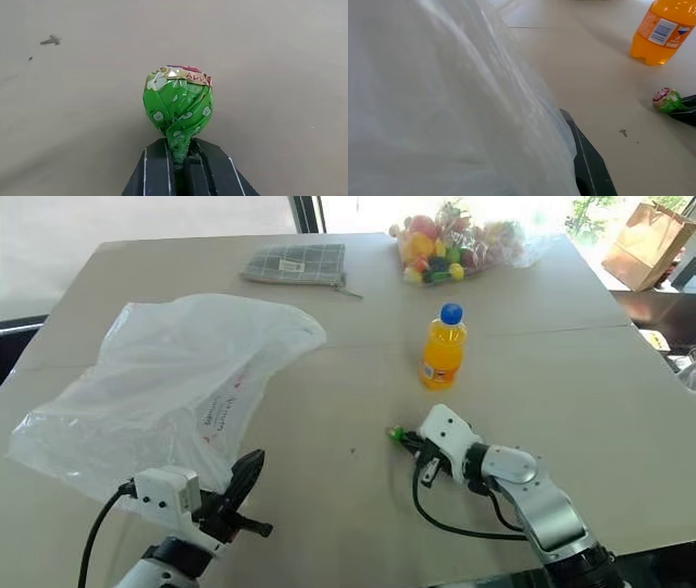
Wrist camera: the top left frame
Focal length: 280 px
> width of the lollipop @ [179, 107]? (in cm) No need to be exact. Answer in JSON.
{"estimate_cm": 2}
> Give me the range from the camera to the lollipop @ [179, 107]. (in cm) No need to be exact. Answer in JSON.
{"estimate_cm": 9}
